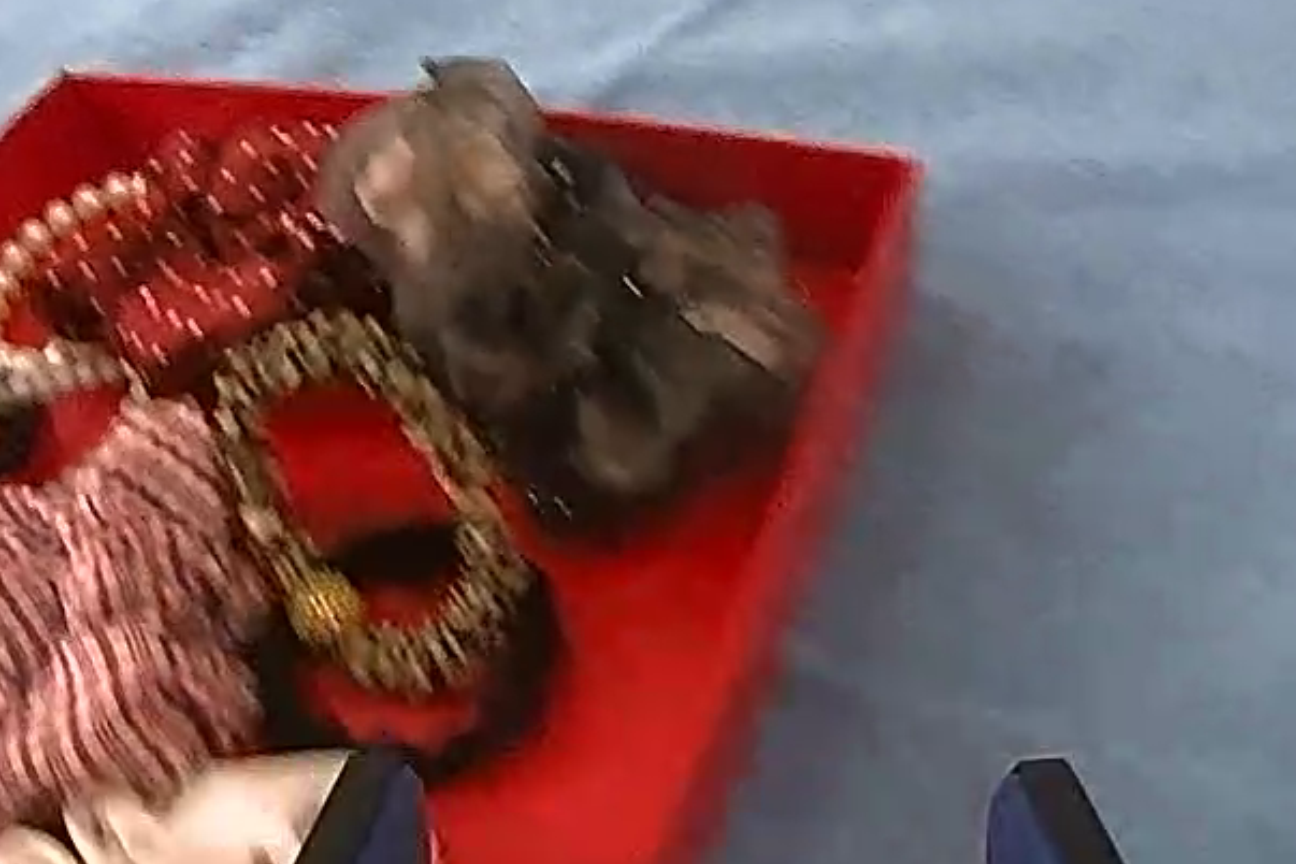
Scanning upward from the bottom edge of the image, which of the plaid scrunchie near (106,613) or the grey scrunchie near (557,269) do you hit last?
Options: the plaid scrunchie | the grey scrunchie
the grey scrunchie
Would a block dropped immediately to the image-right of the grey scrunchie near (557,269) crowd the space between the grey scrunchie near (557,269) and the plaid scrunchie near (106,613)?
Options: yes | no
no
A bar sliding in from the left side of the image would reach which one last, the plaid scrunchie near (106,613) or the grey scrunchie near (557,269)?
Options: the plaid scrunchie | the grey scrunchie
the grey scrunchie
